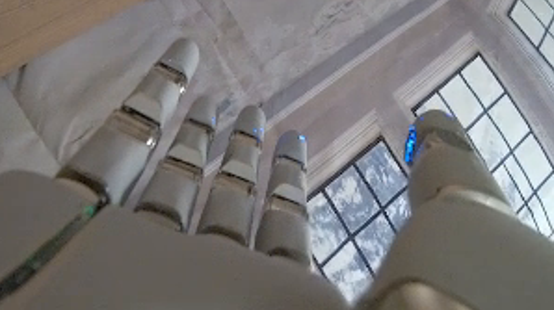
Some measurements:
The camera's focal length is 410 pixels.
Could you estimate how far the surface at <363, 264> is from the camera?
20.5 inches
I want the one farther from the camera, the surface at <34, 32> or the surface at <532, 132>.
the surface at <532, 132>
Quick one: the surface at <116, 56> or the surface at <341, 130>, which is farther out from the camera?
the surface at <341, 130>
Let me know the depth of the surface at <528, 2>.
28.5 inches
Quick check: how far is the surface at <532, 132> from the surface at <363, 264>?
14.3 inches
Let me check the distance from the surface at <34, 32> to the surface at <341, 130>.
14.3 inches
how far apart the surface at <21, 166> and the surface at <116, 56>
5.9 inches
